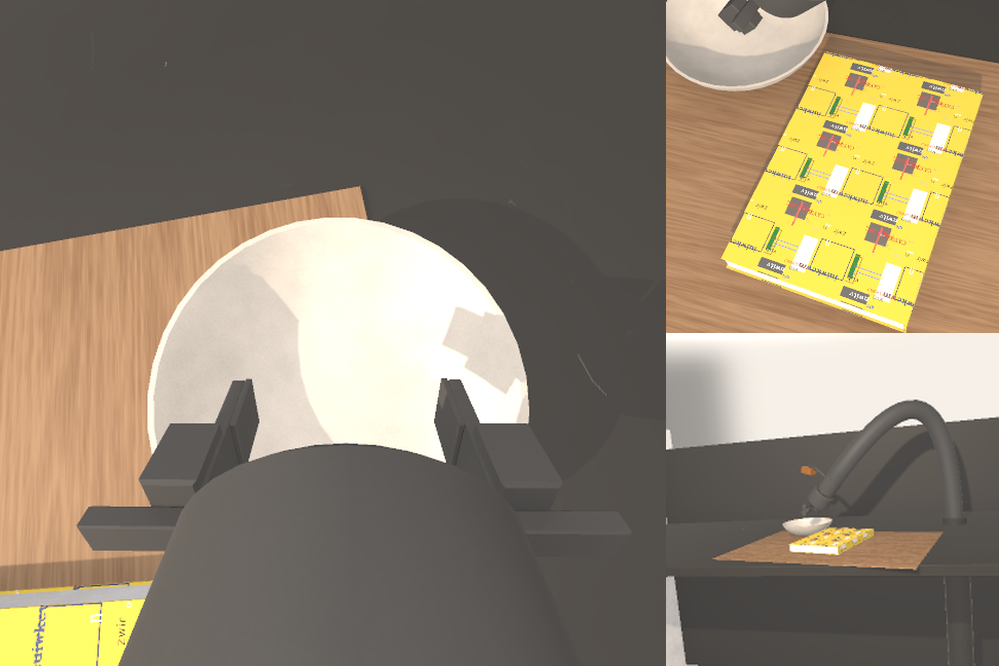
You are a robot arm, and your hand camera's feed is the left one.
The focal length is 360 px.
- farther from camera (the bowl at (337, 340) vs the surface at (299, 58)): The surface at (299, 58)
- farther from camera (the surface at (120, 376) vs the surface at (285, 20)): The surface at (285, 20)
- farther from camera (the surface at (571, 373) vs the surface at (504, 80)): The surface at (504, 80)
